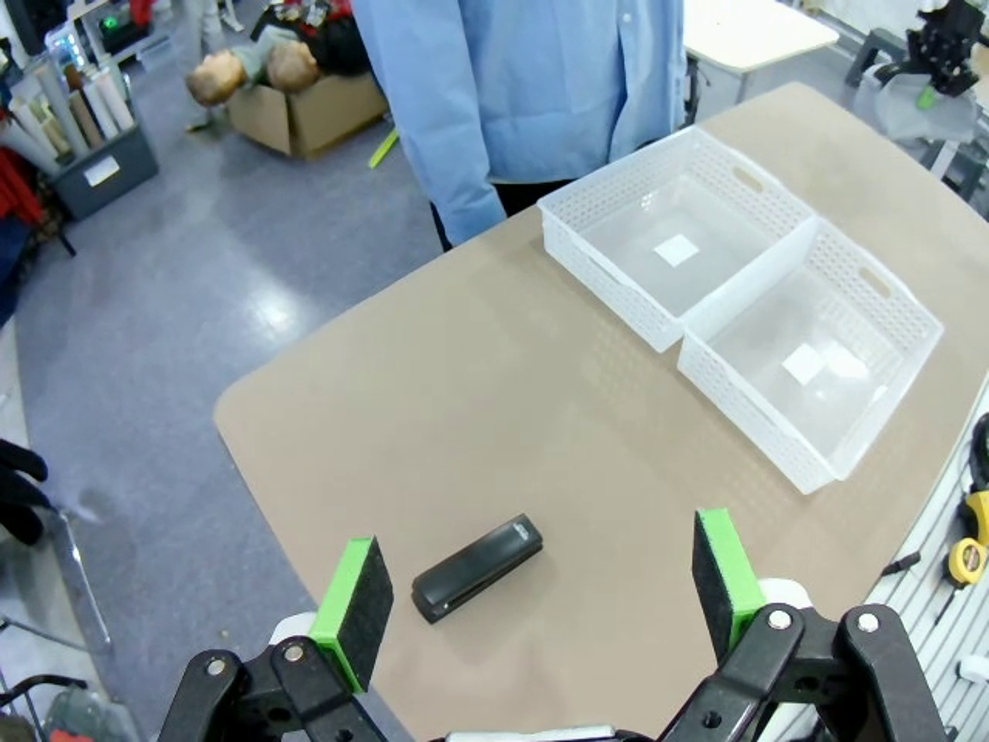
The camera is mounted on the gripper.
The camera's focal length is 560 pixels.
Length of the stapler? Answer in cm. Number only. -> 11.7
